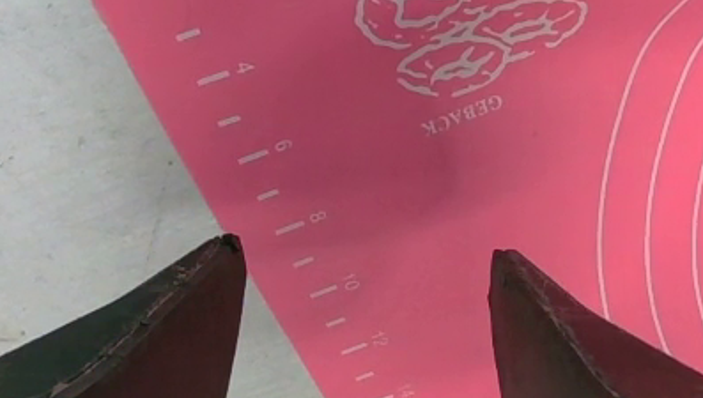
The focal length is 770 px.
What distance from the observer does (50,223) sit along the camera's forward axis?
0.538 feet

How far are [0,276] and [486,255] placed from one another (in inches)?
4.24

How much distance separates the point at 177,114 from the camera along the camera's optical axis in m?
0.154

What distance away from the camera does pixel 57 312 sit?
6.91 inches

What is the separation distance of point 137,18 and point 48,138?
0.103 ft

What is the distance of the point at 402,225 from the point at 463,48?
0.043 m

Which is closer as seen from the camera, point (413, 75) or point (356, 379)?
point (413, 75)

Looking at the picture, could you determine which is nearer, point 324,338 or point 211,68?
point 211,68

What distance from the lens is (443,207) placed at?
17.1 cm

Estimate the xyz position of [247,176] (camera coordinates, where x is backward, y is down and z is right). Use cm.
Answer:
(-16.2, -0.5, -2.2)

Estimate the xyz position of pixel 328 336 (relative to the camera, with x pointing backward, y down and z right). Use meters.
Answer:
(-0.186, 0.033, -0.005)

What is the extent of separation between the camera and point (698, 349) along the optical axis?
20.0 centimetres

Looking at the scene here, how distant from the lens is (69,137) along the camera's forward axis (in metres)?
0.155

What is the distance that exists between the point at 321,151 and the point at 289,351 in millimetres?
54

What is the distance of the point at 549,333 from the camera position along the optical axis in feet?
0.317

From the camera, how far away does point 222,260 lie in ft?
0.442

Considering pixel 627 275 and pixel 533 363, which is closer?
pixel 533 363

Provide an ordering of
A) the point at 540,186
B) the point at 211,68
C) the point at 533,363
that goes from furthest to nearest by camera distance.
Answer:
the point at 540,186, the point at 211,68, the point at 533,363

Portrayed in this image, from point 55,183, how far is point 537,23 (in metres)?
0.103

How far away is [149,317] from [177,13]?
0.064 metres

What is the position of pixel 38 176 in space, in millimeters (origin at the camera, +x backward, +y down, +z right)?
(-158, -5, -63)

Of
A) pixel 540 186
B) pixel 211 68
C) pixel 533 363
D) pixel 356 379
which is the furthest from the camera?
pixel 356 379

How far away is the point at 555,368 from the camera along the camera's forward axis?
8.9 centimetres
